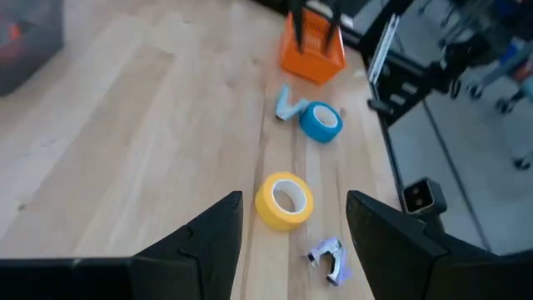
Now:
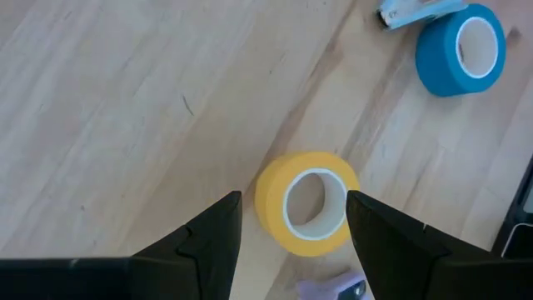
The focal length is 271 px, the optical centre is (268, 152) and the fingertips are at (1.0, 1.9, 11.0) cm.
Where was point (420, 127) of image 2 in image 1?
[323, 158]
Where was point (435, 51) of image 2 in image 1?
[309, 123]
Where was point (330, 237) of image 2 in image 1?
[304, 210]
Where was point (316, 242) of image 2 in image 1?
[298, 214]
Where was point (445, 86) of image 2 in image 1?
[322, 135]
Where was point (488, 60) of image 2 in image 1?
[334, 120]
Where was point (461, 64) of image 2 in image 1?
[322, 124]
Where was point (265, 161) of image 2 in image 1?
[254, 189]
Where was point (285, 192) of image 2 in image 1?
[271, 192]
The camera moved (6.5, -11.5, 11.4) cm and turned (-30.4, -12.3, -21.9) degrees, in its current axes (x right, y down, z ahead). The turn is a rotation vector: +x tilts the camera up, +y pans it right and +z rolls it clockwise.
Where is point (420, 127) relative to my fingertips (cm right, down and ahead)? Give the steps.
Same point in image 1: (323, 158)
Lens distortion: small
Corrected for the turn = (323, 158) rotated by (30.4, 12.3, 21.9) degrees = (422, 38)
Disparity in y = 38 - 127 = -89 px
Pixels from centre = 38 - 152 = -114 px
Depth = (focal length · move down - pixels from centre · move ahead) / disparity = (271 · (-11.5) - (-114) · 11.4) / (-89) = (-3116.5 - (-1299.6)) / (-89) = -1816.9 / (-89) = 20.4 cm
Right of the camera = (x - centre x) · depth / focal length = (420 - 268) · 20.4 / 271 = 11.4 cm
Down from the camera = (y - centre y) · depth / focal length = (127 - 152) · 20.4 / 271 = -1.9 cm
Offset = (right, down, depth) - fingertips = (11.4, -1.9, 20.4) - (1.0, 1.9, 11.0) = (10.4, -3.8, 9.4) cm
Between the fingers? no
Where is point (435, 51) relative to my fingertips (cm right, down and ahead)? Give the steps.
Same point in image 1: (309, 123)
Lens distortion: small
Corrected for the turn = (309, 123) rotated by (30.4, 12.3, 21.9) degrees = (431, -15)
Disparity in y = -15 - 51 = -66 px
Pixels from centre = -15 - 152 = -167 px
Depth = (focal length · move down - pixels from centre · move ahead) / disparity = (271 · (-11.5) - (-167) · 11.4) / (-66) = (-3116.5 - (-1903.8)) / (-66) = -1212.7 / (-66) = 18.4 cm
Right of the camera = (x - centre x) · depth / focal length = (435 - 268) · 18.4 / 271 = 11.3 cm
Down from the camera = (y - centre y) · depth / focal length = (51 - 152) · 18.4 / 271 = -6.9 cm
Offset = (right, down, depth) - fingertips = (11.3, -6.9, 18.4) - (1.0, 1.9, 11.0) = (10.3, -8.8, 7.4) cm
Between the fingers? no
